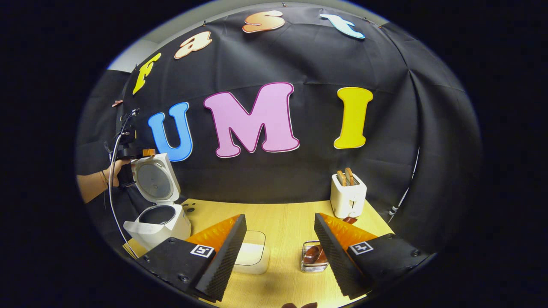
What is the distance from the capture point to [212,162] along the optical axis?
60.5 centimetres

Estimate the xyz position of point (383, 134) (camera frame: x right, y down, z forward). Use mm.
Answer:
(506, -123, 480)

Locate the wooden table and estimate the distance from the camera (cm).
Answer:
(282, 213), 62.2 cm

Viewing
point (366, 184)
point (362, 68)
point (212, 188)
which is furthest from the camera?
point (212, 188)

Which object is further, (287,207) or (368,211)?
(287,207)

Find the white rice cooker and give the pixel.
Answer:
(159, 224)

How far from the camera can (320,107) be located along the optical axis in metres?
0.48

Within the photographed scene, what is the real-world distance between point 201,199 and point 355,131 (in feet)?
3.20

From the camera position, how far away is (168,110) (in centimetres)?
48.1

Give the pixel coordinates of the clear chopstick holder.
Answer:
(313,261)

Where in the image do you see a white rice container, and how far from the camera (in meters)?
(251, 257), 0.339 meters

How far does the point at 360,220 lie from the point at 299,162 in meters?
0.41

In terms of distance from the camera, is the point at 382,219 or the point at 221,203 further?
the point at 221,203

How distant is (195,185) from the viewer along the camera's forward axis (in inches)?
26.98

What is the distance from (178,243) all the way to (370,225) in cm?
63.3

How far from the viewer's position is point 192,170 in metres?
0.64

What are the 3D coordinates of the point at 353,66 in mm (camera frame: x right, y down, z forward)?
(330, -435, 372)

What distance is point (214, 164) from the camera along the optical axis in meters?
0.61

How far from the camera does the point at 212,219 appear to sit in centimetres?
60.1

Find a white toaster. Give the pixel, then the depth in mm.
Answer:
(347, 198), 453 mm

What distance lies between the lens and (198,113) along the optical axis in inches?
19.62

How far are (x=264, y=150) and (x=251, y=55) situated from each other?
0.47m
